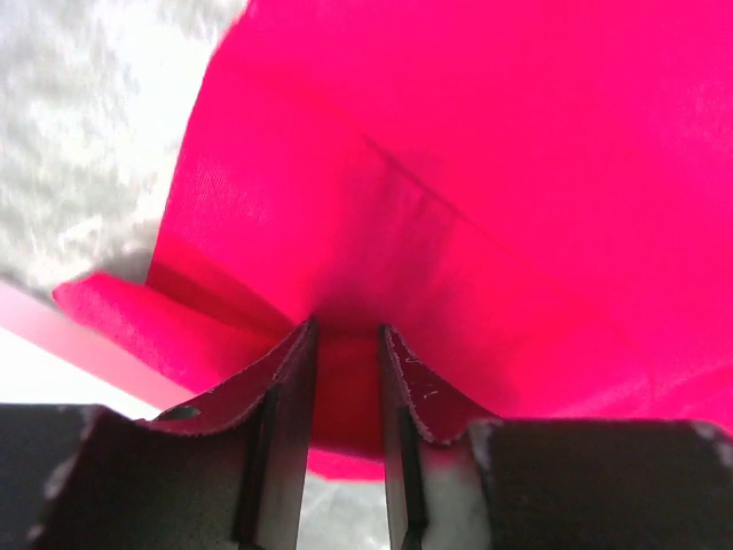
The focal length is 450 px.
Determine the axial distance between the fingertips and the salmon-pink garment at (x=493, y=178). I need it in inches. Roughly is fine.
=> 1 inch.
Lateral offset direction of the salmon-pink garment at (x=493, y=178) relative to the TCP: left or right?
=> Right.
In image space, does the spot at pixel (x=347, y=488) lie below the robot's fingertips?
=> Yes.
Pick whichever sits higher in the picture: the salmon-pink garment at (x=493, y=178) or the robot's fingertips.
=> The salmon-pink garment at (x=493, y=178) is higher in the picture.
